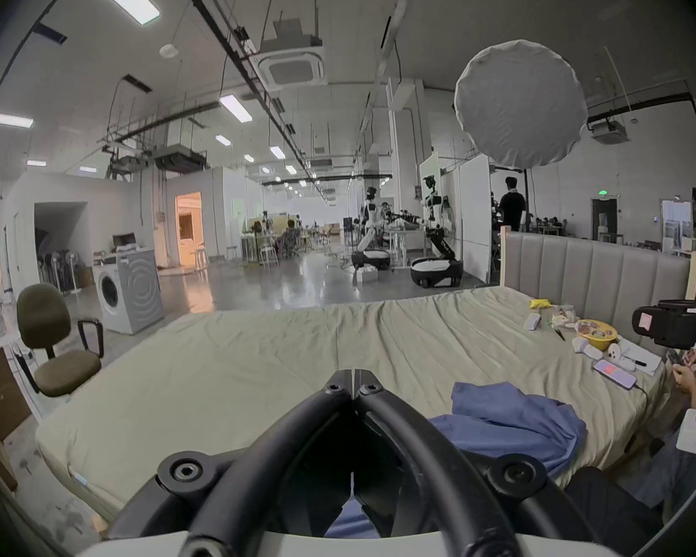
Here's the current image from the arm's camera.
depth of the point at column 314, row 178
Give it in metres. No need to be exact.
approximately 7.11 metres
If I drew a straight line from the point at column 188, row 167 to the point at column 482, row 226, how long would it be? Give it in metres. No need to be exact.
approximately 7.70 metres
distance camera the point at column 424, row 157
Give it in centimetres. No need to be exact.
approximately 571 centimetres
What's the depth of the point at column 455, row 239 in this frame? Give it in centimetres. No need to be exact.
approximately 388 centimetres
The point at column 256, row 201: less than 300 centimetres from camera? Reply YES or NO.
NO
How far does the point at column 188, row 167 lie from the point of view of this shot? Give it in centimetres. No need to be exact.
approximately 574 centimetres
